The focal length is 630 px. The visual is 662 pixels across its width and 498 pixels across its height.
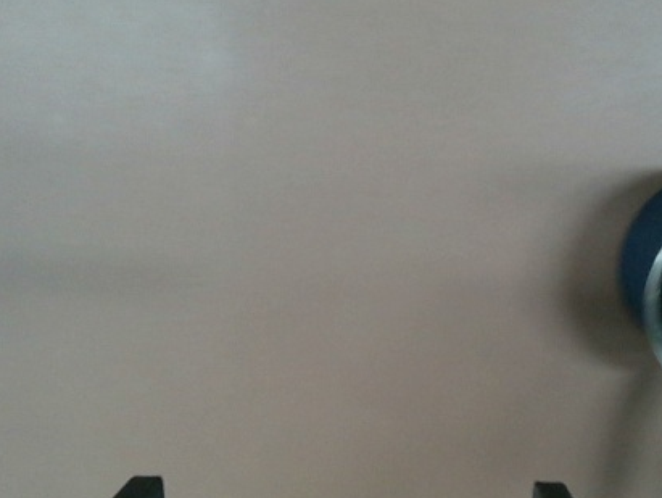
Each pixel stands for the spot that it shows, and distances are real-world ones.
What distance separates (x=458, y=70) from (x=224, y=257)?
244mm

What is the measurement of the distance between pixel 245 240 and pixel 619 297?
12.64 inches

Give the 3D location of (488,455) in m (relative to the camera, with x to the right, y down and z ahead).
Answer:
(0.146, 0.191, 0.557)

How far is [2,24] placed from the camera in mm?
514

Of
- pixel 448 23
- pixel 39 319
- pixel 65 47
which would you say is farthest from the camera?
pixel 39 319

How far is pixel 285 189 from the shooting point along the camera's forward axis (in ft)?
1.707

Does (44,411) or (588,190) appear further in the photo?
(44,411)

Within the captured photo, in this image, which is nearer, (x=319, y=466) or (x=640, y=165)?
(x=640, y=165)

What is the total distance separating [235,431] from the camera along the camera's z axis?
0.577 m

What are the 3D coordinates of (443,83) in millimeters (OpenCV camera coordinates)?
(89, -129, 489)

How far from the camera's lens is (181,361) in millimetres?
566

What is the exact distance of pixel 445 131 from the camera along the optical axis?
1.630 feet

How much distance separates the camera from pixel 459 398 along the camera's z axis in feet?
1.795

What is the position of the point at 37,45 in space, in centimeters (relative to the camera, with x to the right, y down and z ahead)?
(-22.7, -15.7, 51.5)

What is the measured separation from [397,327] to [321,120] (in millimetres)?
185

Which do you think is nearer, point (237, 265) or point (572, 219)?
point (572, 219)

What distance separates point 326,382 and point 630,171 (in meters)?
0.314

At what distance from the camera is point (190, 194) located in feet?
1.735

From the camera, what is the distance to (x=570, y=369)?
531mm

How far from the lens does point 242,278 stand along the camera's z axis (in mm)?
542

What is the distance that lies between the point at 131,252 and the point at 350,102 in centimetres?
22.4

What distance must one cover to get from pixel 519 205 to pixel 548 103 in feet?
0.271

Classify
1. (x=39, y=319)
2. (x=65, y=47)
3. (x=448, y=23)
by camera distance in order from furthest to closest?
(x=39, y=319) → (x=65, y=47) → (x=448, y=23)
